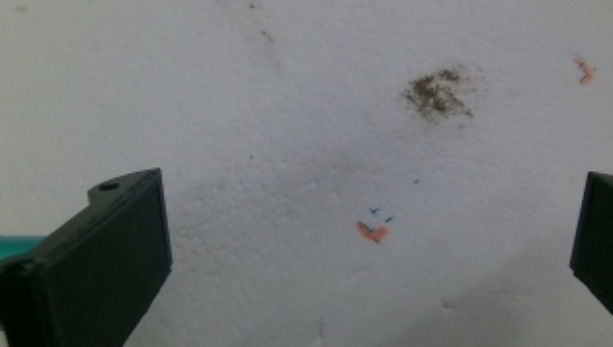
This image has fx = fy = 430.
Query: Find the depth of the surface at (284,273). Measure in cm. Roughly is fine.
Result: 12 centimetres
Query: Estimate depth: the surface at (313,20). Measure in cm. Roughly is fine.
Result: 16 centimetres
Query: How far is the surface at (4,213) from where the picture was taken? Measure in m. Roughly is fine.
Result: 0.13 metres
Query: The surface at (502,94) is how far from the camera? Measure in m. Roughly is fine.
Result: 0.15 metres
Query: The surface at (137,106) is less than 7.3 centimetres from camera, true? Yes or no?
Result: no
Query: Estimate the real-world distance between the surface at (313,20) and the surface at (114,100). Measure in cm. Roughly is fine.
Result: 8 centimetres
